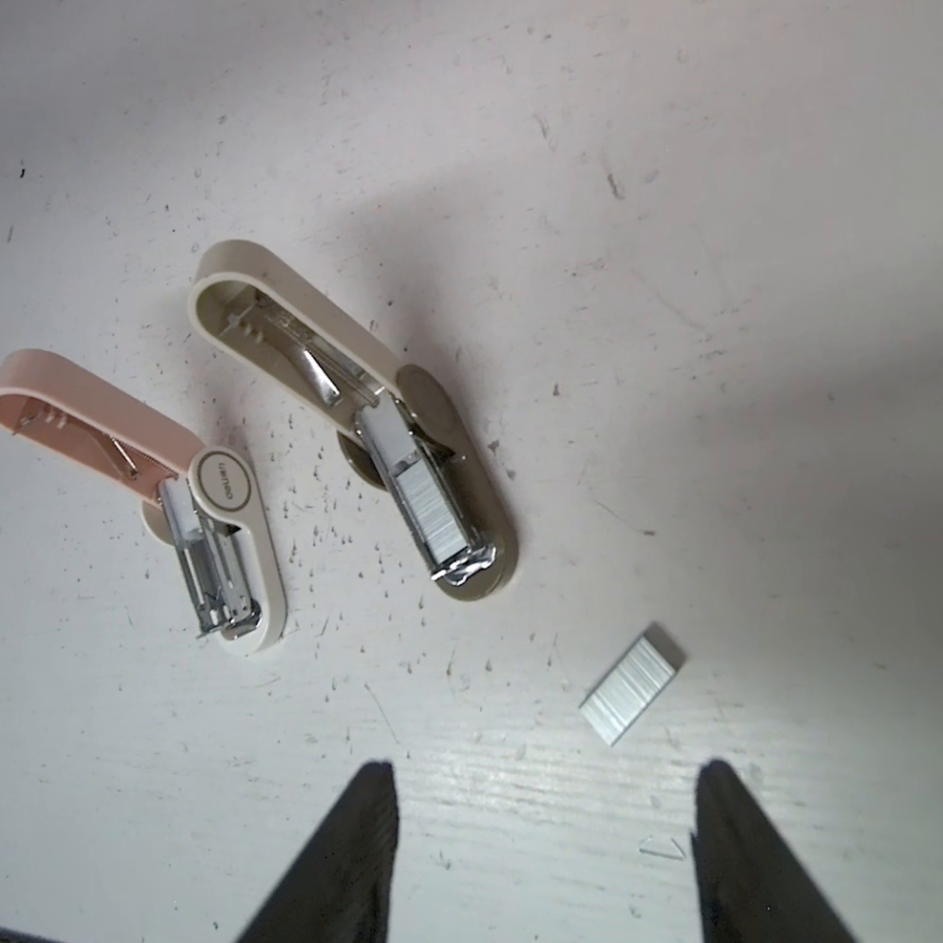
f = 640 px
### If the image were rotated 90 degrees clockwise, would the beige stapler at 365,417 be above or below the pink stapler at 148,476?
below

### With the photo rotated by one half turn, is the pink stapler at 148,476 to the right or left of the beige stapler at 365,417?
right

